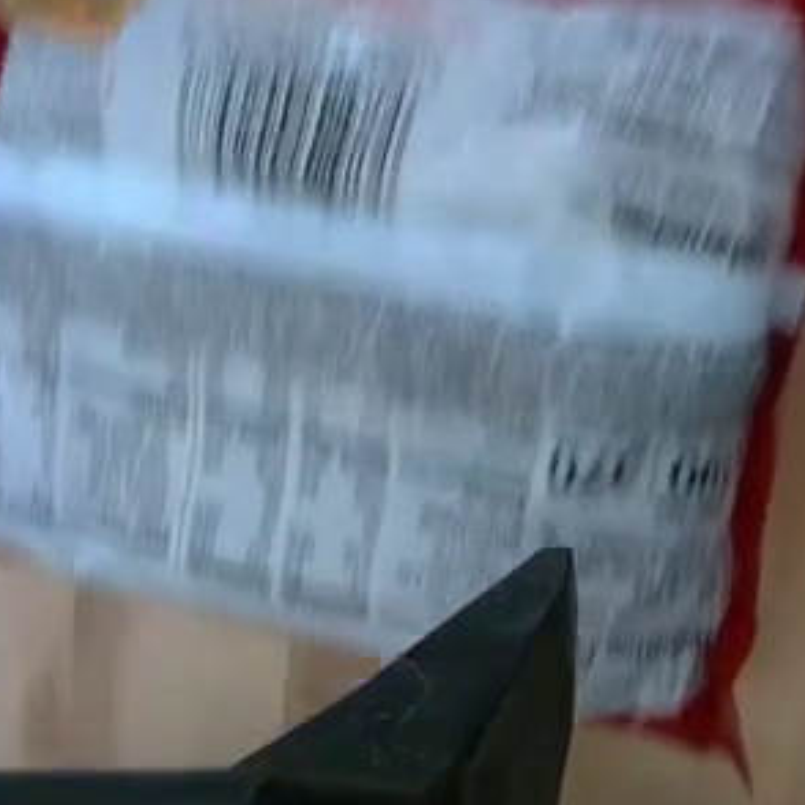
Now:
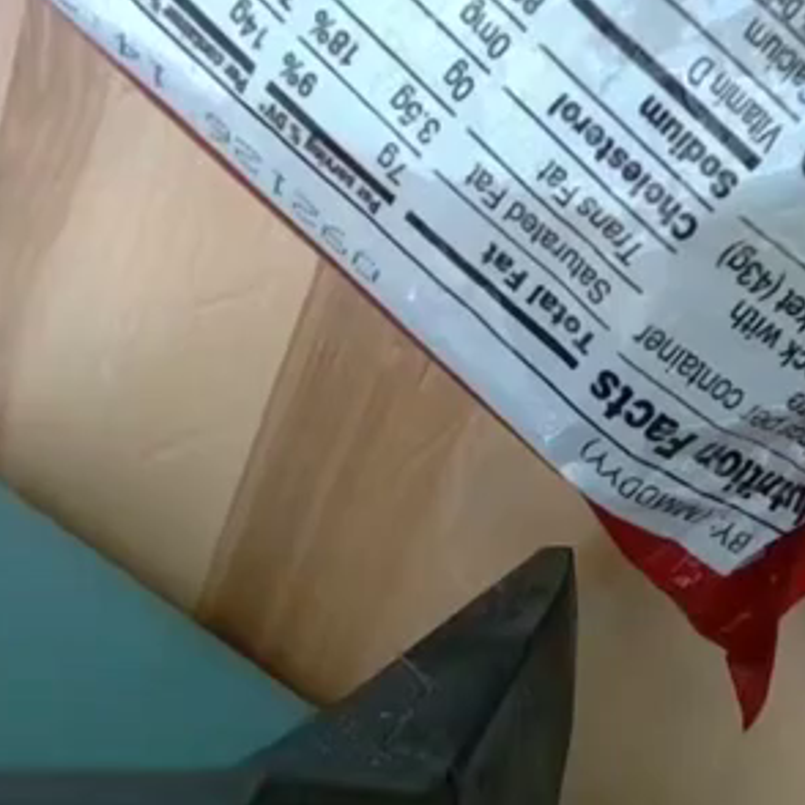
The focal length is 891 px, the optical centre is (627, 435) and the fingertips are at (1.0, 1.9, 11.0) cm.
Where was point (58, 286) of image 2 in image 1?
[129, 682]
